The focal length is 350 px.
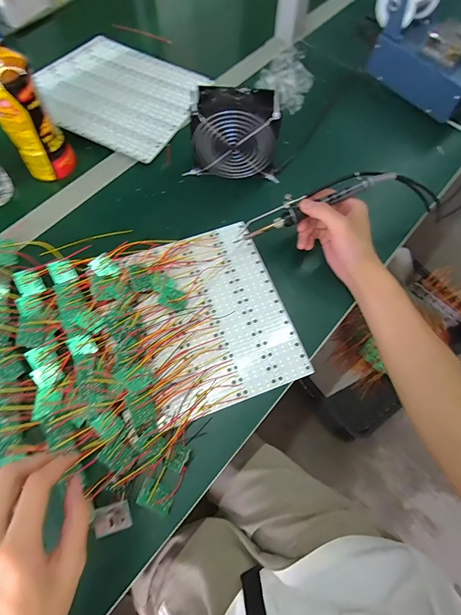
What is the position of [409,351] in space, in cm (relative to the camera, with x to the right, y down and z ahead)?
(20.6, 5.1, 40.3)

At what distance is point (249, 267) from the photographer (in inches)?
19.01

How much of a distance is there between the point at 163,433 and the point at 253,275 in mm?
229

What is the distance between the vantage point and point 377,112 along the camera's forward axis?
0.626m

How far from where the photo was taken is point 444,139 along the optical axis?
60.9cm

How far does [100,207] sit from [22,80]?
0.174 meters

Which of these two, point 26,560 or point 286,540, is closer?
point 26,560

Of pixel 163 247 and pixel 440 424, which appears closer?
pixel 440 424

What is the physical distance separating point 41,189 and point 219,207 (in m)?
0.288

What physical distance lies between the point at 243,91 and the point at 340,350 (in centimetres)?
96.7

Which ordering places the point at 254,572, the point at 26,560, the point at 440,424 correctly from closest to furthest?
the point at 26,560
the point at 440,424
the point at 254,572

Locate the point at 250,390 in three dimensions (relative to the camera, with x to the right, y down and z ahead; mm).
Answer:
(24, 99, 421)

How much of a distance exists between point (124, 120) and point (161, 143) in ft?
0.270

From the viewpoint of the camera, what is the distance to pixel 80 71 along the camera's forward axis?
63.7cm

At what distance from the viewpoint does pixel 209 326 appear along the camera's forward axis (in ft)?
1.478

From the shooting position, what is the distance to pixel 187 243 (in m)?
0.489

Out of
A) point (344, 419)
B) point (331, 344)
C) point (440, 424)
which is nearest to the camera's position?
point (440, 424)

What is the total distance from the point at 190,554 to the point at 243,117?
0.580 meters

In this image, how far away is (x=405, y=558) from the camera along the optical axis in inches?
17.25

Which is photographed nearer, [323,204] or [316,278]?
[323,204]

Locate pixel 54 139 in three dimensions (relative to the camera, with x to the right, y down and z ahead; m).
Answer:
(-0.254, -0.243, 0.506)

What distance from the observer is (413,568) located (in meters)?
0.430

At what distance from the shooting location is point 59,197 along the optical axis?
0.529 metres
